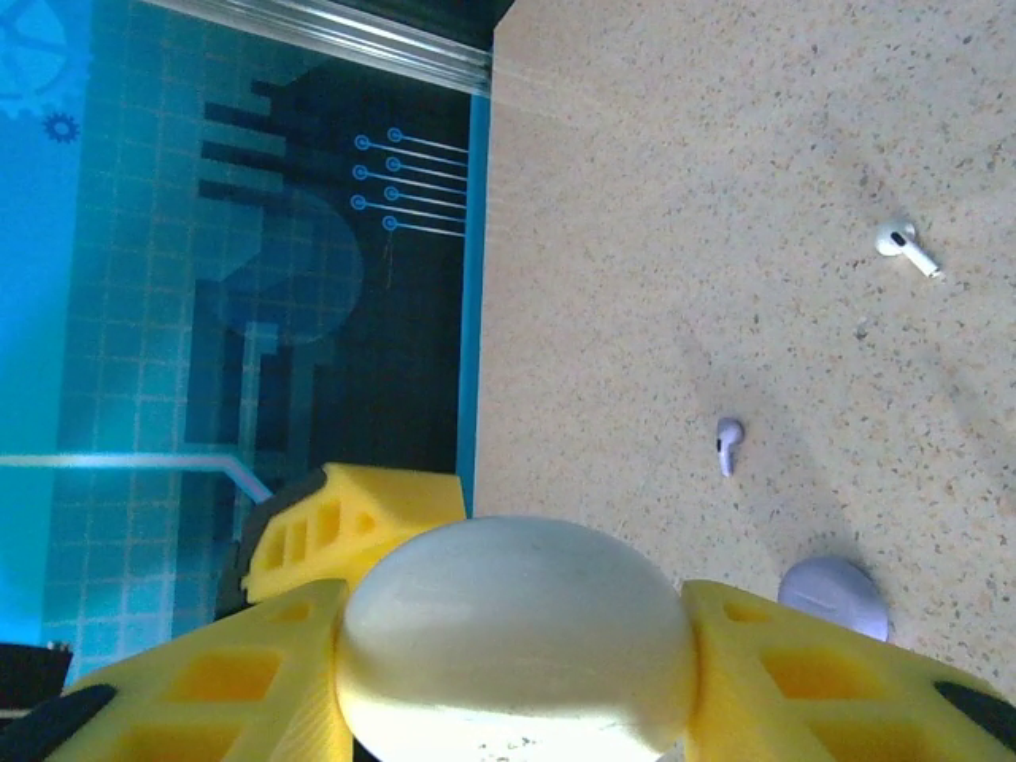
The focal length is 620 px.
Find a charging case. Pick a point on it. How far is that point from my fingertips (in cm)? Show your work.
Where the fingertips would meet: pixel (519, 618), depth ≈ 9.3 cm
Charging case: pixel (518, 635), depth ≈ 7.2 cm
Ahead = object depth - fingertip depth = 7.2 - 9.3 = -2.1 cm
Right of the fingertips ≈ 0.0 cm
Down from the fingertips ≈ -0.6 cm
Total distance = sqrt(ahead^2 + right^2 + down^2) = sqrt((-2.1)^2 + 0.0^2 + (-0.6)^2) = 2.2 cm
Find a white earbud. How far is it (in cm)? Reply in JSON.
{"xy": [907, 250], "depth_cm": 26.1}
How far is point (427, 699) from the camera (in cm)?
7.3
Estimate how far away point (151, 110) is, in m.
0.649
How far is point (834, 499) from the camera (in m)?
0.294
